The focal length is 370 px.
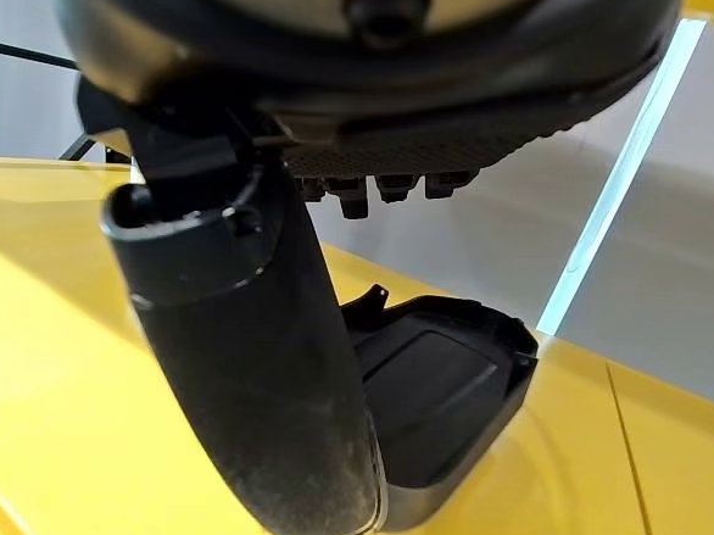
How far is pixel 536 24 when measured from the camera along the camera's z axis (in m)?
0.045

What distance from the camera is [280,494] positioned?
8.4cm

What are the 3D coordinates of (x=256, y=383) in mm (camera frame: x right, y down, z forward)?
(-19, 22, 70)

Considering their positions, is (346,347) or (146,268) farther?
(346,347)

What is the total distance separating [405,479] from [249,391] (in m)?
0.104

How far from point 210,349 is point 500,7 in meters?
0.066

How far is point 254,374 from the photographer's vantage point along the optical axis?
2.72 inches

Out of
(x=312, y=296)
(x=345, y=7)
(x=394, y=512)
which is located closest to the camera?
(x=345, y=7)

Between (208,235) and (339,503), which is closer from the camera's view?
(208,235)

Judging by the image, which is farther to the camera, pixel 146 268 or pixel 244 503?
pixel 244 503

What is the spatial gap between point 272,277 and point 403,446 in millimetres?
128

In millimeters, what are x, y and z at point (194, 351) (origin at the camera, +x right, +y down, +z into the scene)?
(-29, 15, 65)

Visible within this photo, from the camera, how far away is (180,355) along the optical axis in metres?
0.065

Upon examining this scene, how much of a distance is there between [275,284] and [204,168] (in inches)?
0.85

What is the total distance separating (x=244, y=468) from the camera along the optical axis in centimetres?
7.9

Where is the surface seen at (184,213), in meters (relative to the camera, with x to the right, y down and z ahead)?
(-0.028, -0.009, 0.060)

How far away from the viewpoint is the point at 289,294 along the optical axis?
6.6 centimetres

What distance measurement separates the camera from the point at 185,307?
2.41 inches

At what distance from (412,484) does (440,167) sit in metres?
0.126

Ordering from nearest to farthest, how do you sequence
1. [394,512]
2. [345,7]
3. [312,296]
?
[345,7] < [312,296] < [394,512]

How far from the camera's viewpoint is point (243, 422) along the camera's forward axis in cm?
7.3

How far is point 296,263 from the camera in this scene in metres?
0.066
